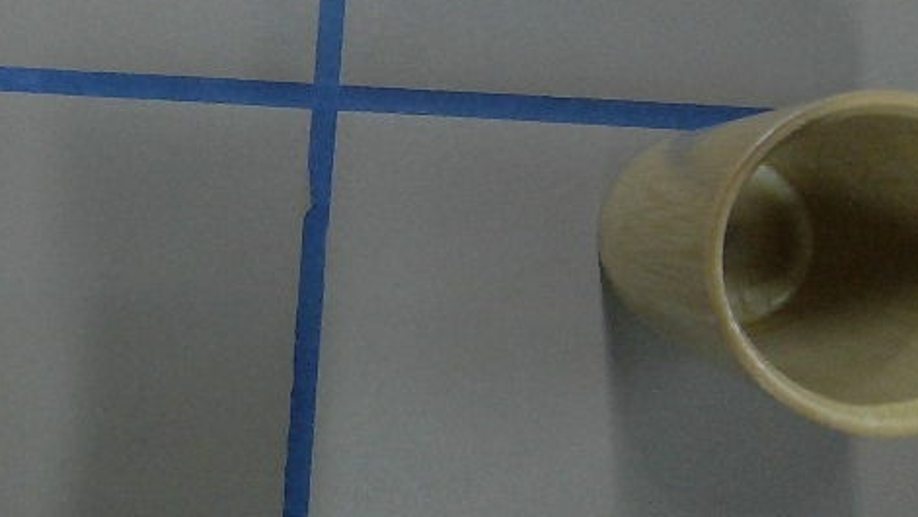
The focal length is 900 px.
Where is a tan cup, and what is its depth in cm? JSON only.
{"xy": [796, 240], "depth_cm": 33.2}
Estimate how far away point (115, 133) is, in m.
0.36
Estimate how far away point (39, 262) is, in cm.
36.0
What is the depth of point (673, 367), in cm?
34.2
